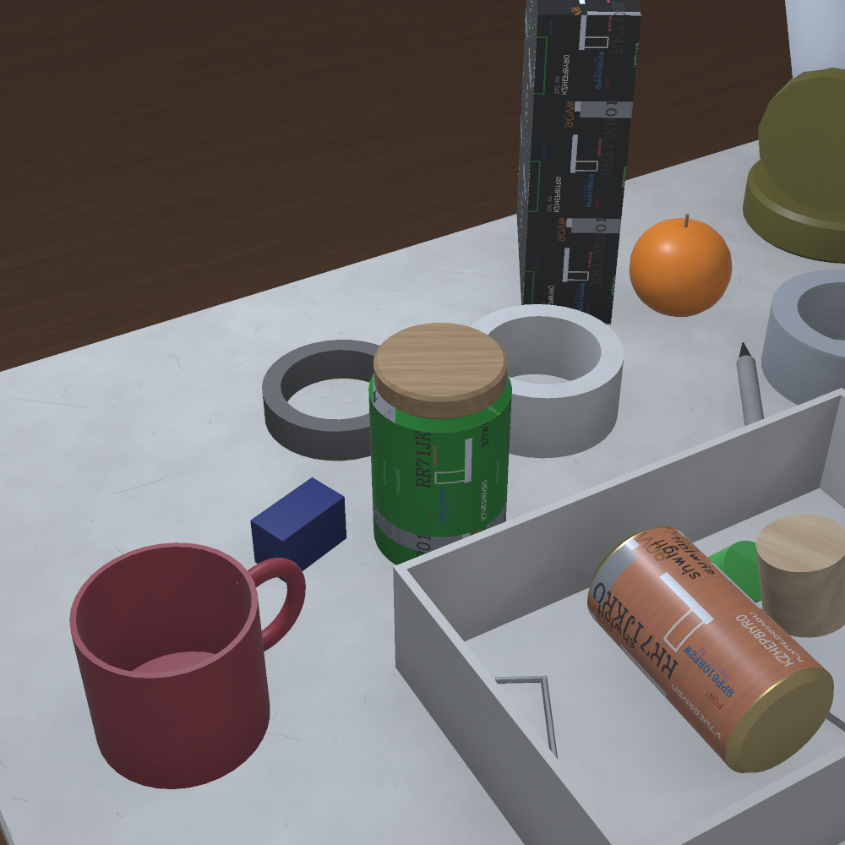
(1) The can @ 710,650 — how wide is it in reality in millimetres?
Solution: 64 millimetres.
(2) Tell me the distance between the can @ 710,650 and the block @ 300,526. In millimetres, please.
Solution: 242 millimetres.
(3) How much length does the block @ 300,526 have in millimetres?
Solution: 64 millimetres.
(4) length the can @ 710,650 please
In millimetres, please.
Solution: 133 millimetres.
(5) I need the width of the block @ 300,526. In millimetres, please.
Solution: 42 millimetres.
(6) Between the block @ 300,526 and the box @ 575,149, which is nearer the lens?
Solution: The block.
